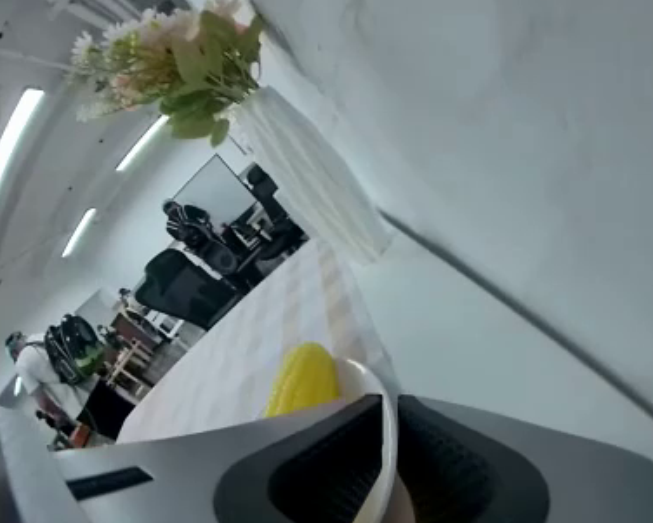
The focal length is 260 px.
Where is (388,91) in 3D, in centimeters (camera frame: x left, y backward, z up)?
(-2.9, -12.2, 9.1)

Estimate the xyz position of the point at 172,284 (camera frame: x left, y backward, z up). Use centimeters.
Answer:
(96.0, -159.2, -13.4)

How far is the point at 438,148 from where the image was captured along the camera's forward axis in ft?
0.382

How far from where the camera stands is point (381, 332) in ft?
0.645

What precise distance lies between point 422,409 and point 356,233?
0.220 meters

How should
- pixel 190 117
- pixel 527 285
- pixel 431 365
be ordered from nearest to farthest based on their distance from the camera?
pixel 527 285 < pixel 431 365 < pixel 190 117

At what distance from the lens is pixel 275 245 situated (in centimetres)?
284.3

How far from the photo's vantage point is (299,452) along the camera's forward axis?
0.065 m

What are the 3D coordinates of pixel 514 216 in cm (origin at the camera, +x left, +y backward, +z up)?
(-7.9, -9.2, 2.0)

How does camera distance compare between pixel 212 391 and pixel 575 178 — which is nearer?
pixel 575 178

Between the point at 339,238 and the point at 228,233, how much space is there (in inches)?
151.13

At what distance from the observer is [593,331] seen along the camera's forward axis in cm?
7.5

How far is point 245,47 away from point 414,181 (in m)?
0.203

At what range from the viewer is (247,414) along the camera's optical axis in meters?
0.244

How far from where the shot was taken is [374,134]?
0.193 metres

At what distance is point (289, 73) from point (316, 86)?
6.7cm

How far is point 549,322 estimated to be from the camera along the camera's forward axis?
105mm

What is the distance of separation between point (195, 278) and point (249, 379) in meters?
1.657

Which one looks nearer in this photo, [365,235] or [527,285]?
[527,285]

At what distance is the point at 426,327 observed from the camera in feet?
0.548

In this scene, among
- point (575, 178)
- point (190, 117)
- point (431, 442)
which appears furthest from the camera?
point (190, 117)

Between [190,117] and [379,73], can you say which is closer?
[379,73]

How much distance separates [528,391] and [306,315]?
0.245 m
